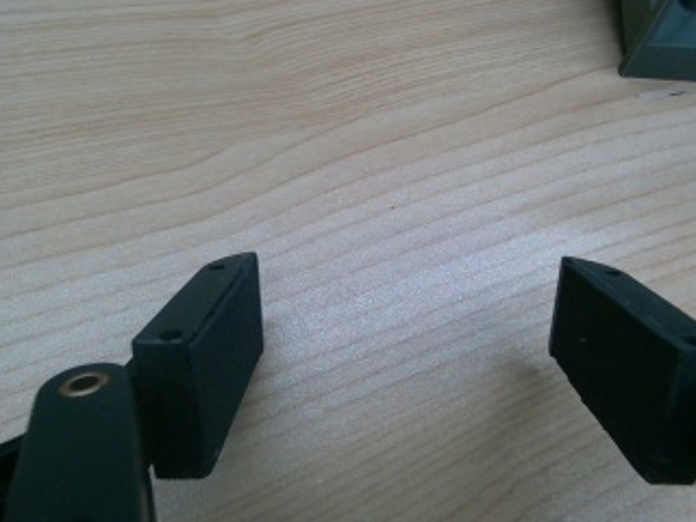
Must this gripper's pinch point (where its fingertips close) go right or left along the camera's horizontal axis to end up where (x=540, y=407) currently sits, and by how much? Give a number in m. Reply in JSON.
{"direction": "right", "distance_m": 0.032}

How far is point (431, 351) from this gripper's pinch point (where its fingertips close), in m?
0.02

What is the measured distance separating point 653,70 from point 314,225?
13.7 centimetres

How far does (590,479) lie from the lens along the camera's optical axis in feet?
0.33

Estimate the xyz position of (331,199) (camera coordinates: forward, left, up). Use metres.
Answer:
(0.134, 0.005, 0.018)

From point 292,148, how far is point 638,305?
0.10 meters

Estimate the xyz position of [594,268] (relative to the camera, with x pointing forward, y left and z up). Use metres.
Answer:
(0.081, -0.043, -0.001)

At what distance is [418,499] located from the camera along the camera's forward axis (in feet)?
0.32

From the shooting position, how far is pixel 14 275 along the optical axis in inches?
4.65

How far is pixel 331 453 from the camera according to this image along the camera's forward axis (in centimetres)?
10.2

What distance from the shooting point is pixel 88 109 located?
146mm

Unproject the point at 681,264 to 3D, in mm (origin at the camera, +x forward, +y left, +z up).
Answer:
(129, -94, -1)

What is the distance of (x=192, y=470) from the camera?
68 mm

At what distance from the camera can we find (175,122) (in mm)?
146

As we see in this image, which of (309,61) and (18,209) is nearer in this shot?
(18,209)

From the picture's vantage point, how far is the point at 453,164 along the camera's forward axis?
143mm

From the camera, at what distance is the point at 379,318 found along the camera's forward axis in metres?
0.12

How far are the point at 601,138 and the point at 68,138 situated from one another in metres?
0.17

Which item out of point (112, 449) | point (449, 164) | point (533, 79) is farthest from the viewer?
point (533, 79)

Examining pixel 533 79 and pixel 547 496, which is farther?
pixel 533 79

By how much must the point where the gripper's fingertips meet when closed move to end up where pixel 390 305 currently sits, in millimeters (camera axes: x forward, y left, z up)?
(6, 3, -4)

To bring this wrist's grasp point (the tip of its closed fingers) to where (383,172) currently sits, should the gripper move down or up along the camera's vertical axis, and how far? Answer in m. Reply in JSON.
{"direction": "up", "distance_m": 0.034}

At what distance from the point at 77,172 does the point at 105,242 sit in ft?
0.09

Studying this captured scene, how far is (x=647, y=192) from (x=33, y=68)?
19.7 centimetres

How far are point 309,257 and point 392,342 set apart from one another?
0.102ft

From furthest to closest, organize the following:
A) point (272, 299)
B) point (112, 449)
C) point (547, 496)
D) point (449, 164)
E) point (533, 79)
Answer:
point (533, 79) → point (449, 164) → point (272, 299) → point (547, 496) → point (112, 449)

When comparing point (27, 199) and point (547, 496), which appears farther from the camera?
point (27, 199)
